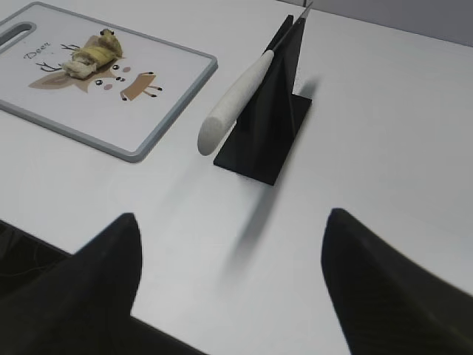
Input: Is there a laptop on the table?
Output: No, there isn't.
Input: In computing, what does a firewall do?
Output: A firewall monitors network traffic and blocks connections that its rules don't allow.
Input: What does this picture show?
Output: A white table holds a black stand with a long pale object resting on it, next to a grey-edged white board with a cartoon design and a small yellowish-brown item on top, while dark gripper parts show at the bottom.
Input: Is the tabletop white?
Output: Yes, it's white.
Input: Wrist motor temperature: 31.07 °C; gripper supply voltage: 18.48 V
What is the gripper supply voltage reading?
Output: The gripper supply voltage is 18.48 V.
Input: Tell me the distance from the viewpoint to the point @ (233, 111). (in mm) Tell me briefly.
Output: The point @ (233, 111) appears at a camera distance of 292 mm.
